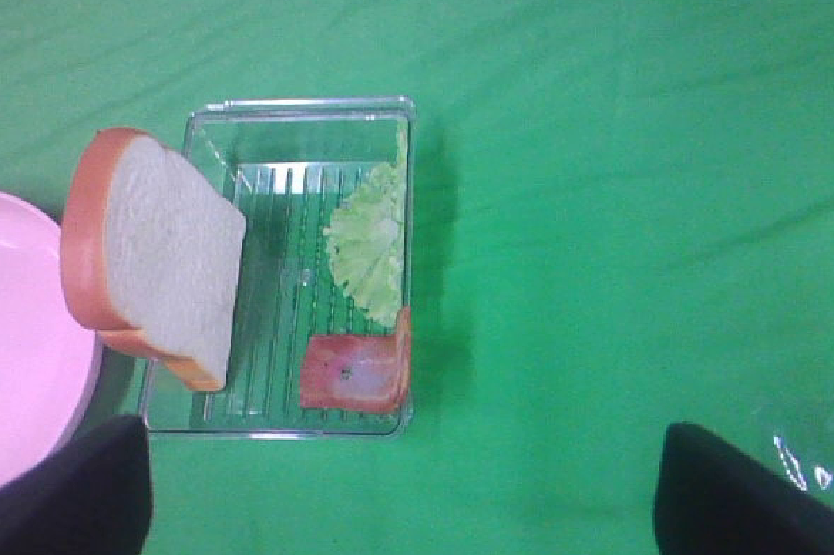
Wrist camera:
The fingertips would come level with the round pink plate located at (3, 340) after a forward move of 27.9cm.
To reach the lettuce leaf, the hand has to go left.
Centering the tool tip on the bacon strip calls for a sideways translation of 2.2cm to the left.
Measured left/right from the fingertips, the round pink plate sits 22.8cm to the left.
